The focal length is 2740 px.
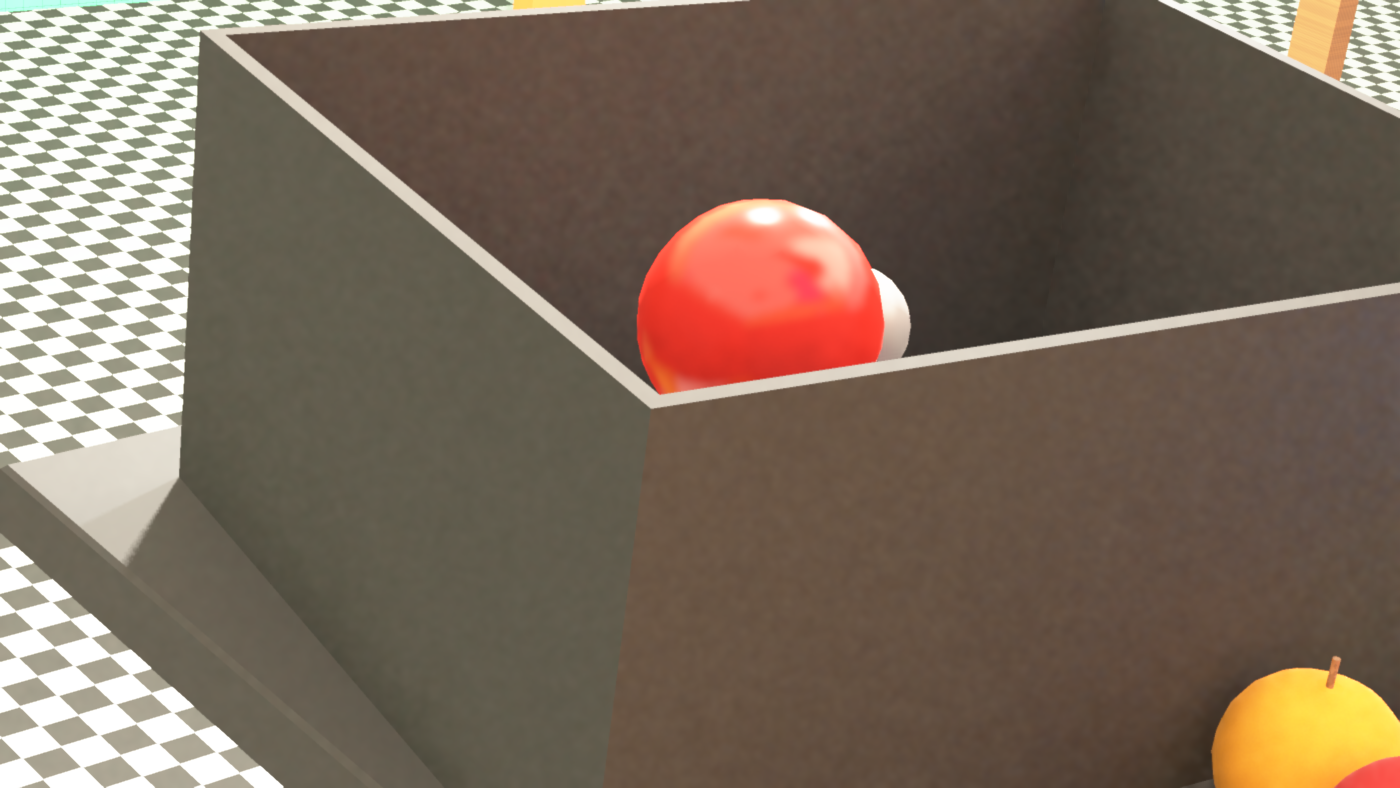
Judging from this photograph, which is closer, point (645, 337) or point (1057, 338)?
point (1057, 338)

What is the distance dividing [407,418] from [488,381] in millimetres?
57

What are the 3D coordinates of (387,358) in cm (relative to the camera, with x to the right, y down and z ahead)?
(-9.5, -1.1, 83.1)

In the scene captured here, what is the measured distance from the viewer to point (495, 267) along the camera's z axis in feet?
2.529

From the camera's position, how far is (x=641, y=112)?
1027mm

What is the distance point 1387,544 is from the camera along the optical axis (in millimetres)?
891

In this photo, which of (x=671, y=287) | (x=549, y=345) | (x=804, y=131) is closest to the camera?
(x=549, y=345)

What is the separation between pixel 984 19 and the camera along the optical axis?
1097 mm

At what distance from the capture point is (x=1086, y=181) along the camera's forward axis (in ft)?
3.779

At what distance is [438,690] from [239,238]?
0.598 feet

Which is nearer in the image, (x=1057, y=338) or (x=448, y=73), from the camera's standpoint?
(x=1057, y=338)

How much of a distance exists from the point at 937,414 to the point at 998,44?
38.4 cm

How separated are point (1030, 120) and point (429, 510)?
0.409 metres

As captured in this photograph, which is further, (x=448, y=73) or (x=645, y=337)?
(x=448, y=73)

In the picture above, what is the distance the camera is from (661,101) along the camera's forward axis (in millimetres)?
1030

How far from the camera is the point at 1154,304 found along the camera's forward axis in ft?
3.692

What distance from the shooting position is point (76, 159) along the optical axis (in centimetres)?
342.7

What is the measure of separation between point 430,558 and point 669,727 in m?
0.110

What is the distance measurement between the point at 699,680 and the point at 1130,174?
449mm

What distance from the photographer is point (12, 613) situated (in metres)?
2.440

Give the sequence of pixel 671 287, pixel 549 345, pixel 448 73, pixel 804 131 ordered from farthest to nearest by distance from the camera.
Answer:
pixel 804 131
pixel 448 73
pixel 671 287
pixel 549 345

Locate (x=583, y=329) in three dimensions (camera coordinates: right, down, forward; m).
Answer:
(-0.045, -0.025, 1.057)

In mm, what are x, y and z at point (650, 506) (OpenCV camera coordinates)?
(-13, 29, 715)
